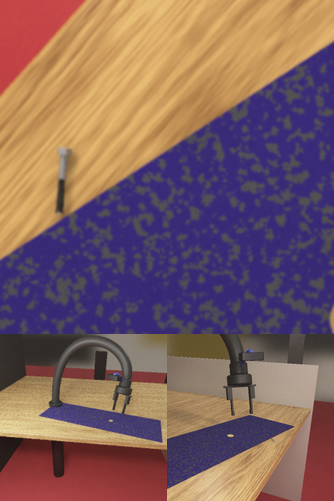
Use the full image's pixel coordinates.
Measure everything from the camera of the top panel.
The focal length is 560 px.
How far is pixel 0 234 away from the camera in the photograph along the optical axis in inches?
10.68

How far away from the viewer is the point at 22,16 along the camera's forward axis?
951 millimetres

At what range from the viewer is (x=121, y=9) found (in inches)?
10.41

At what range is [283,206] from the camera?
24.7 centimetres

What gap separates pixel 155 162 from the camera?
0.257 m

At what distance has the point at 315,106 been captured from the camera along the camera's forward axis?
24.5 cm
